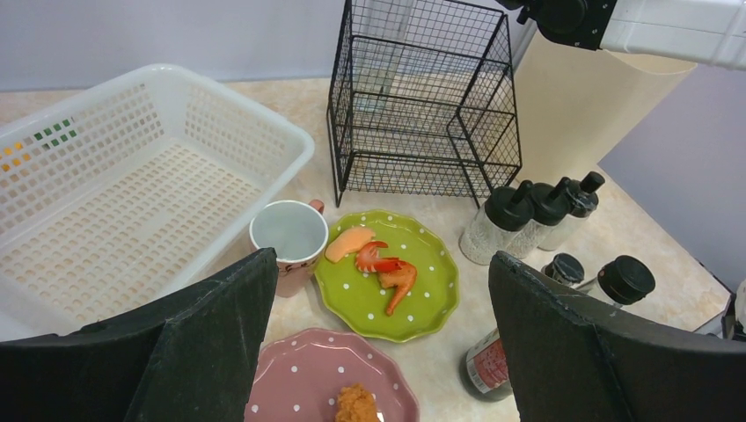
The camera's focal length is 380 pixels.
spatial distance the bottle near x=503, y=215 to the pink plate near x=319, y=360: 287 mm
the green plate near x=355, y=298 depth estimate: 474 mm
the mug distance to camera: 445 mm
